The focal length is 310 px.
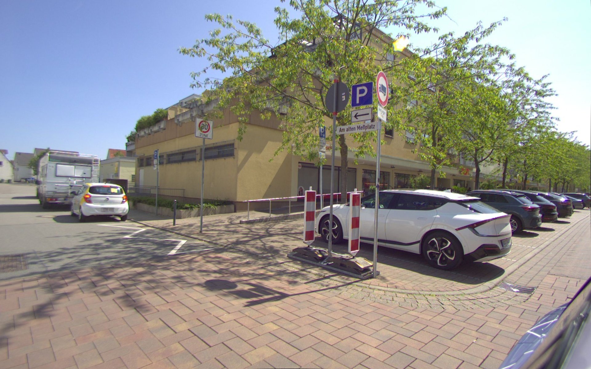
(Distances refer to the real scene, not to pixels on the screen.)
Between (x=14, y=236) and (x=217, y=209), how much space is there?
7.14 meters

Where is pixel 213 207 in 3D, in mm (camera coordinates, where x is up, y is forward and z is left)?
(-1169, 14036, 3591)

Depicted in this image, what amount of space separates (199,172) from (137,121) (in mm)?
10783

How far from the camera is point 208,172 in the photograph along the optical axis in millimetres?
16947

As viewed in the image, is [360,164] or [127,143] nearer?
[360,164]

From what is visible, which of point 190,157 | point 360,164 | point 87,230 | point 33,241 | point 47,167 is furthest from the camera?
point 360,164

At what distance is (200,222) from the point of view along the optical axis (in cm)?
1189

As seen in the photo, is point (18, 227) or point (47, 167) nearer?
point (18, 227)

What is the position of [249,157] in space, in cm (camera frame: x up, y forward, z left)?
(112, 1519, 211)

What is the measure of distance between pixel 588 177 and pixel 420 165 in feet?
170

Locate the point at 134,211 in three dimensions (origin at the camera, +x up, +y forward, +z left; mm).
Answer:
(-1562, 16076, 8285)

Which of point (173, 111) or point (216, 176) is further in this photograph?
point (173, 111)

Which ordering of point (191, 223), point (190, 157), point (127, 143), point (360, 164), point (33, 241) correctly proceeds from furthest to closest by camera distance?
point (127, 143)
point (360, 164)
point (190, 157)
point (191, 223)
point (33, 241)

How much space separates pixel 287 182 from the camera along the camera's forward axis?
16927 mm

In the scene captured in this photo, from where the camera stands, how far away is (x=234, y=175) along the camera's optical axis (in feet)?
49.0

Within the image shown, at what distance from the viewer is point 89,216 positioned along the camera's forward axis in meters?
11.7

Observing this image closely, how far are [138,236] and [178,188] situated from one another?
11632mm

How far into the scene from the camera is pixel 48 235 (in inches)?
338

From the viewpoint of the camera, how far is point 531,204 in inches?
440

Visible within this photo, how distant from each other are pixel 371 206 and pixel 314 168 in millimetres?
11195

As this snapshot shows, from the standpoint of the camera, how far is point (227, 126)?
1557 centimetres

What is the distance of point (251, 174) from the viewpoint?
1527 centimetres

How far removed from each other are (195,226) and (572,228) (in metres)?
16.4
